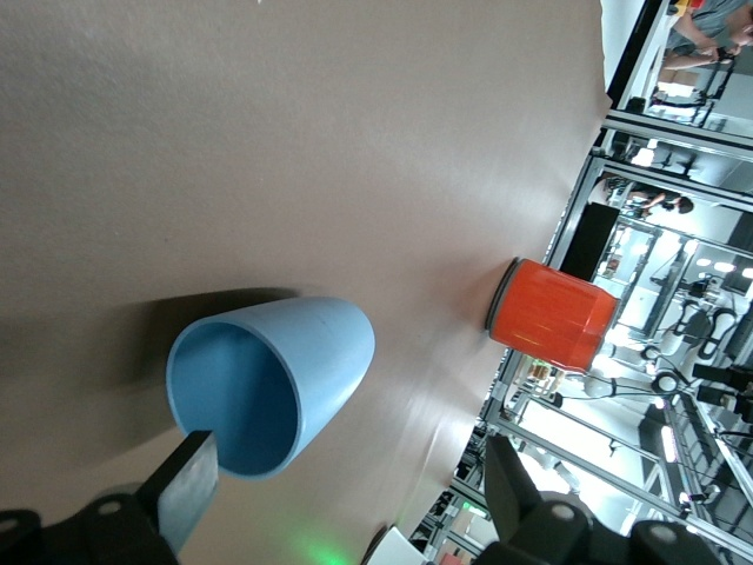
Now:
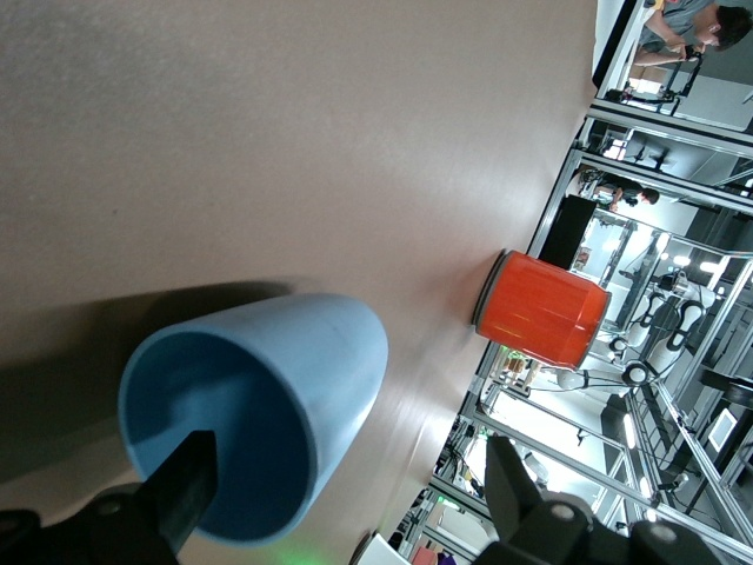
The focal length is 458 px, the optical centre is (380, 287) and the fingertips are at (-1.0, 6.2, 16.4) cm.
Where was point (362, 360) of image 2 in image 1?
[346, 348]
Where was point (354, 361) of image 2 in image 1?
[338, 349]
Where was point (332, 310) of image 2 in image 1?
[323, 308]
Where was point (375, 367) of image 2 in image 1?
[360, 355]
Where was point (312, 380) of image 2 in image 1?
[302, 361]
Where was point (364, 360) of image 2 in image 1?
[347, 348]
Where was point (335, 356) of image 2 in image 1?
[322, 343]
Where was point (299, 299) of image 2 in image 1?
[300, 301]
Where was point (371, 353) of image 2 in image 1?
[355, 343]
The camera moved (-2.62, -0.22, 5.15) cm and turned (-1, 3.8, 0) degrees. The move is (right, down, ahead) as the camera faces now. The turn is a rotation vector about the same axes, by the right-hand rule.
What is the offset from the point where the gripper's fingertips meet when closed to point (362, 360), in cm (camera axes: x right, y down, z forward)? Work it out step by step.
In image 1: (346, 348)
Lens distortion: small
With the camera's turn undone = (346, 348) rotated by (1, -3.8, 0) degrees = (315, 340)
Shift in x = 315 − 362 = -47 px
Pixels from centre = 315 − 380 = -65 px
Depth = (focal length × move right − pixels from centre × move ahead) / shift = (458 × (-2.62) − (-65) × 5.15) / (-47) = (-1199.96 − (-334.75)) / (-47) = -865.21 / (-47) = 18.4 cm
Right of the camera = (x − centre x) × depth / focal length = (362 − 380) × 18.4 / 458 = -0.7 cm
Down from the camera = (y − centre y) × depth / focal length = (360 − 287) × 18.4 / 458 = 2.9 cm
Offset = (right, down, depth) − fingertips = (-0.7, 2.9, 18.4) − (-1.0, 6.2, 16.4) = (0.3, -3.3, 2.0) cm
Between the fingers? no
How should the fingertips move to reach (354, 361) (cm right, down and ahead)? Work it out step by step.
In image 1: (338, 349)
Lens distortion: small
With the camera's turn undone = (338, 349) rotated by (1, -3.8, 0) degrees = (307, 341)
Shift in x = 307 − 354 = -47 px
Pixels from centre = 307 − 380 = -73 px
Depth = (focal length × move right − pixels from centre × move ahead) / shift = (458 × (-2.62) − (-73) × 5.15) / (-47) = (-1199.96 − (-375.95)) / (-47) = -824.01 / (-47) = 17.5 cm
Right of the camera = (x − centre x) × depth / focal length = (354 − 380) × 17.5 / 458 = -1.0 cm
Down from the camera = (y − centre y) × depth / focal length = (361 − 287) × 17.5 / 458 = 2.8 cm
Offset = (right, down, depth) − fingertips = (-1.0, 2.8, 17.5) − (-1.0, 6.2, 16.4) = (0.0, -3.4, 1.1) cm
Between the fingers? no
